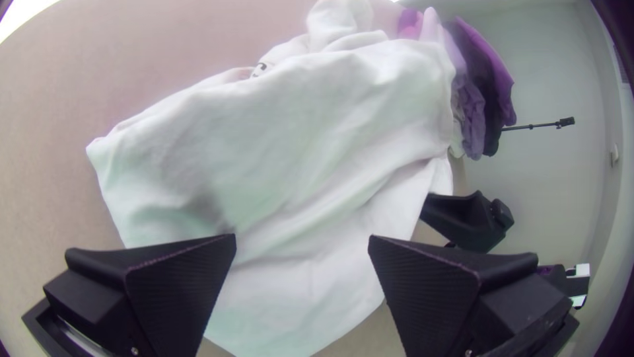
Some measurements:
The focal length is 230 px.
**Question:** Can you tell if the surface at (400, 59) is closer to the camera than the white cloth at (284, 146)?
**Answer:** No.

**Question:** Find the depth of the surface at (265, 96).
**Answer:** Around 10.3 cm.

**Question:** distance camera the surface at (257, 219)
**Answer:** Roughly 12.5 cm from the viewpoint.

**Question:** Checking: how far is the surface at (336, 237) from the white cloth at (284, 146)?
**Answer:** roughly 6.9 cm

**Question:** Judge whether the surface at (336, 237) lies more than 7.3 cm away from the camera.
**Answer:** Yes.

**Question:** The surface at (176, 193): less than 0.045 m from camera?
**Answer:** No.

